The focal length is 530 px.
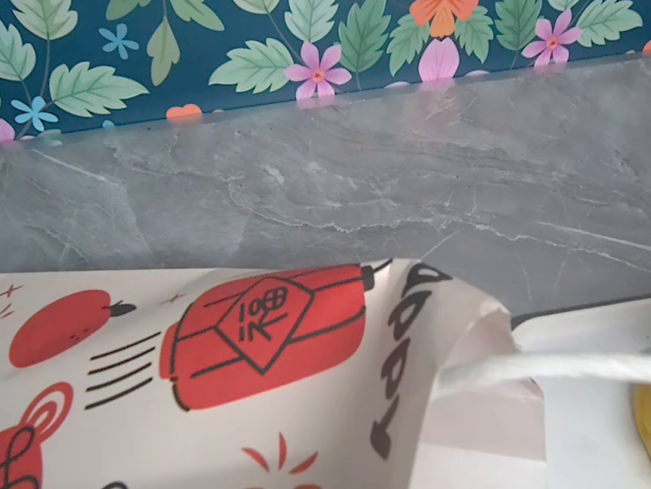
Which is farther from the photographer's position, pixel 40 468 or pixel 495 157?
pixel 495 157

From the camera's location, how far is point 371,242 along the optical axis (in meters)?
0.39

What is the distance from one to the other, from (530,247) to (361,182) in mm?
140

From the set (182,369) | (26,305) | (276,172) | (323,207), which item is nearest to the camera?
(182,369)

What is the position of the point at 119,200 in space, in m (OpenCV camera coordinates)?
(-0.156, -0.031, 0.430)

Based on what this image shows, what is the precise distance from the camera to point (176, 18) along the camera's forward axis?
459 mm

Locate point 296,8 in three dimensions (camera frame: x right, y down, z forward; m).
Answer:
(-0.023, -0.190, 0.468)

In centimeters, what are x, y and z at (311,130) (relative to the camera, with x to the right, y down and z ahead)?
(-1.0, -9.3, 47.2)

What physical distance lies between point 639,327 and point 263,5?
0.38 meters

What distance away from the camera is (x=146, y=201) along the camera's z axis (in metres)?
0.43

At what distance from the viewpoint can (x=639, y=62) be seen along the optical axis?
1.673ft

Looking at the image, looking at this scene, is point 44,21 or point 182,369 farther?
point 44,21

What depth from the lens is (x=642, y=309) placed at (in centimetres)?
32.6

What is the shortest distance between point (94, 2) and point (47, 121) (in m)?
0.12

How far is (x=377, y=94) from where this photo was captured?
0.51 m

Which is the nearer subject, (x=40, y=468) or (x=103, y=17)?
(x=40, y=468)

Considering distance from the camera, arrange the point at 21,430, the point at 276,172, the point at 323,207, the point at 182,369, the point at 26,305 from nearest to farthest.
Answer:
the point at 182,369 → the point at 21,430 → the point at 26,305 → the point at 323,207 → the point at 276,172

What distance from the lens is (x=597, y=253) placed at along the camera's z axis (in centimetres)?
36.7

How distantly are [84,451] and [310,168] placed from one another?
31.5 centimetres

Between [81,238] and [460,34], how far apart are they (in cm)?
37.3

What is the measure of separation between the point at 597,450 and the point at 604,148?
25.7 cm

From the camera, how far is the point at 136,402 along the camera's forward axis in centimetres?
15.2

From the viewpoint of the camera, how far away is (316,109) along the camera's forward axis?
0.49 meters
